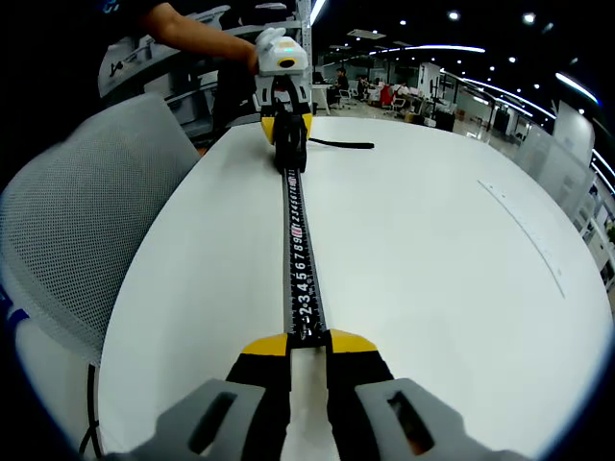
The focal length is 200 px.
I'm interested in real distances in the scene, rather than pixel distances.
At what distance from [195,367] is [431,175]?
412mm

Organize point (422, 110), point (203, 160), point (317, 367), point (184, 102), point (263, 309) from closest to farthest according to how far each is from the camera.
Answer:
point (317, 367) < point (263, 309) < point (203, 160) < point (184, 102) < point (422, 110)

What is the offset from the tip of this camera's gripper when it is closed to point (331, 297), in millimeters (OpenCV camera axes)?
(11, -15, 28)

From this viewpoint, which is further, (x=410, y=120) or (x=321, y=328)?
(x=410, y=120)

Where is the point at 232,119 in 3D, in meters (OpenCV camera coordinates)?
(-0.440, -0.651, 0.930)

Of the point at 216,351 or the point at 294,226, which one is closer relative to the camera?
the point at 216,351

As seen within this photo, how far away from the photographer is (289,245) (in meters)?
0.175

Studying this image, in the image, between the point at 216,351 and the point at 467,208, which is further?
the point at 467,208

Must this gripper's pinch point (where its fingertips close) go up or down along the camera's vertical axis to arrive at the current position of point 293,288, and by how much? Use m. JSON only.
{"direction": "up", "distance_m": 0.025}

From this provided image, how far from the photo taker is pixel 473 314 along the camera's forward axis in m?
0.130

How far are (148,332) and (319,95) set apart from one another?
477.2 centimetres

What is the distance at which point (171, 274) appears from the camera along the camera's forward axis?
0.541ft

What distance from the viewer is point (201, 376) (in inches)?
4.08

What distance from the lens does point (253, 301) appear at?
15.1 cm

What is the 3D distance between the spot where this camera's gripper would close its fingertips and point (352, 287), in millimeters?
49

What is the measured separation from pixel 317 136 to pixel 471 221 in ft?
1.180

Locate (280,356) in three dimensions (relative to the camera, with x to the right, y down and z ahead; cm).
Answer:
(-1.4, 5.4, 7.9)

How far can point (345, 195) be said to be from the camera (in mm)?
251

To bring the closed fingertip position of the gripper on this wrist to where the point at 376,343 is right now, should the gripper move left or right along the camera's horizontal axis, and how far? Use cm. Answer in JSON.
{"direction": "right", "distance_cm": 4.2}

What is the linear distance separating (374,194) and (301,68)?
23.5 centimetres

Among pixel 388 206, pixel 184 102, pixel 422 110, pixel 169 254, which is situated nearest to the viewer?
pixel 169 254

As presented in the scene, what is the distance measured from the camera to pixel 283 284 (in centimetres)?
15.9

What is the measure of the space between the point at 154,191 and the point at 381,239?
345mm

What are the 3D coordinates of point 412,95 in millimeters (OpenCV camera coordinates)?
(2481, -3474, 3635)

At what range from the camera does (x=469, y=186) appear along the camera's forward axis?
288 millimetres

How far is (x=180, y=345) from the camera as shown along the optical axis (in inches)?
4.64

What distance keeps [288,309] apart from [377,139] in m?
0.438
